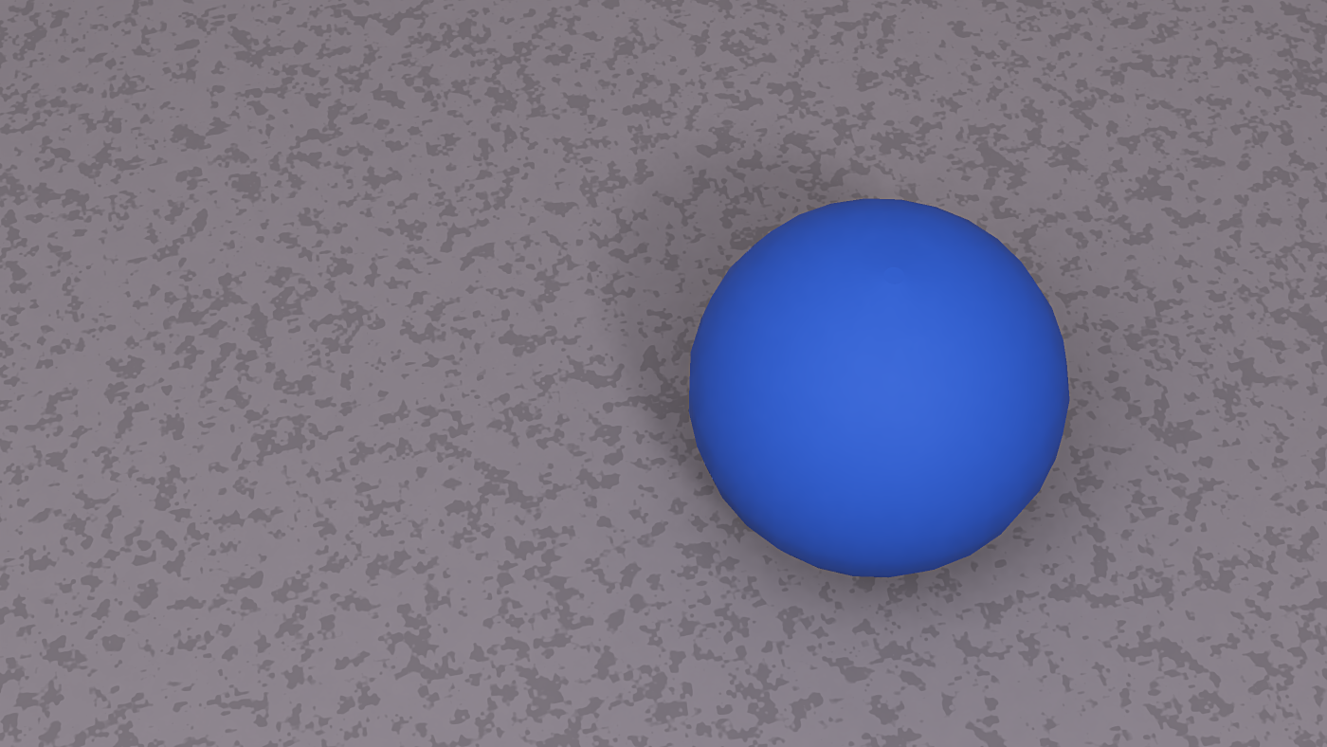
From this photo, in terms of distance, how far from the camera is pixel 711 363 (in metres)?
0.328

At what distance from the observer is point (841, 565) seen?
331 mm

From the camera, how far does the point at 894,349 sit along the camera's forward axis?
1.025ft

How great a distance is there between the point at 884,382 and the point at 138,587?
0.406 feet

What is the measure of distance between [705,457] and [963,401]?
42mm

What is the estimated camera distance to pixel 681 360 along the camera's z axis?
377 mm

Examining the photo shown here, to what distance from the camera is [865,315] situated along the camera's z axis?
1.030 ft

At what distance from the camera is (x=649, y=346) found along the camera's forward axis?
14.91 inches

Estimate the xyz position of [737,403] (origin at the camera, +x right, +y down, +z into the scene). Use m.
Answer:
(0.011, 0.004, 0.322)

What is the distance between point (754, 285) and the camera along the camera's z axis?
325mm

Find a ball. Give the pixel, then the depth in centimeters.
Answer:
(878, 388), 31.2 centimeters

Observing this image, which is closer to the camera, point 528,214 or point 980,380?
point 980,380

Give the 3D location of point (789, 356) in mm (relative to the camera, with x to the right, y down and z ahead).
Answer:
(18, -2, 316)

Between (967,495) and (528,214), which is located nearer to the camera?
(967,495)

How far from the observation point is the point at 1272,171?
1.313 feet

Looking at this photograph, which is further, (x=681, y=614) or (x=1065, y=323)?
(x=1065, y=323)

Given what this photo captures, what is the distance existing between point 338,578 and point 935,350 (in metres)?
0.103

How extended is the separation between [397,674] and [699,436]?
0.195 ft
